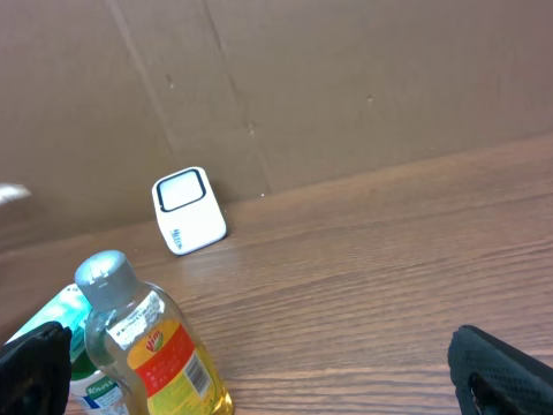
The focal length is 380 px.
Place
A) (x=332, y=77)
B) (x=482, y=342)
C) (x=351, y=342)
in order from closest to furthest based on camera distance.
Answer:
(x=482, y=342) → (x=351, y=342) → (x=332, y=77)

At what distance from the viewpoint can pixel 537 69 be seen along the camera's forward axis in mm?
506

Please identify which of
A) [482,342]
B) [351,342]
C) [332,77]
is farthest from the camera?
[332,77]

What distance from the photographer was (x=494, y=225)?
1.302 ft

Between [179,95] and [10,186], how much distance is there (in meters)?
0.439

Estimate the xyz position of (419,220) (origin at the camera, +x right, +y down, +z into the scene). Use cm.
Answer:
(17.1, 1.6, 44.8)

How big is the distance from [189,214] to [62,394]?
1.482 feet

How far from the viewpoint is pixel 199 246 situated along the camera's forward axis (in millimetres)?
548

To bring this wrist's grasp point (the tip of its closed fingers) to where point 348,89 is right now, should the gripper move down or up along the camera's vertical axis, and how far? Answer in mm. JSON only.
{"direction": "up", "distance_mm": 210}

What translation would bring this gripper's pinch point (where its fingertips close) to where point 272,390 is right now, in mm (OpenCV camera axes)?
(-2, 113, 206)

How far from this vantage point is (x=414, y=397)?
0.858ft

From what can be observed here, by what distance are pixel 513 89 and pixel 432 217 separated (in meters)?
0.242

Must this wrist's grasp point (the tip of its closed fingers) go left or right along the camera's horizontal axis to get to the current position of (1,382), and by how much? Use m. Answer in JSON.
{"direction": "left", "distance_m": 0.051}

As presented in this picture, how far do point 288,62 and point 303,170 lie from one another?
0.566 ft

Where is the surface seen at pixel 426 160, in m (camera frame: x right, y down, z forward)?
(0.233, -0.072, 0.581)

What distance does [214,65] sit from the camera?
571 millimetres

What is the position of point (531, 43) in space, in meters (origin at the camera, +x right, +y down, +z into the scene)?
(0.337, -0.217, 0.493)

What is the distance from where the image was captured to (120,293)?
0.220 meters

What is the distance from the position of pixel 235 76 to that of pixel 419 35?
269 millimetres

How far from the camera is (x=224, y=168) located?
2.144 ft

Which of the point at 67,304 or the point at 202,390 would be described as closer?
the point at 202,390

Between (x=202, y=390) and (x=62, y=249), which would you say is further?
(x=62, y=249)

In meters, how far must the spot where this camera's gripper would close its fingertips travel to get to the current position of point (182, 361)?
0.178

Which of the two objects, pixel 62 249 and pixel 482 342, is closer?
pixel 482 342

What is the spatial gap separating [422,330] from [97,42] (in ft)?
1.994

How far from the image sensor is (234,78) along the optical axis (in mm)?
576

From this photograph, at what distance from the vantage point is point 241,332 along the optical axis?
0.372 m
